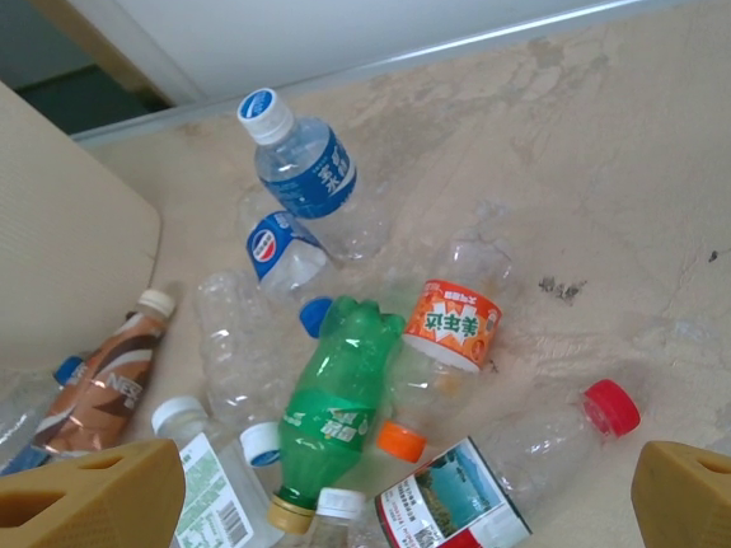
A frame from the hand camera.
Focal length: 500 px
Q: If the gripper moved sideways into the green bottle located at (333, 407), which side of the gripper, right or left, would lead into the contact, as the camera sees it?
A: Left
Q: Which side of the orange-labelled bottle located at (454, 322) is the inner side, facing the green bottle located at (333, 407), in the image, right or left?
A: Left
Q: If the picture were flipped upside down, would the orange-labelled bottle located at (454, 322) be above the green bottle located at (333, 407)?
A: No
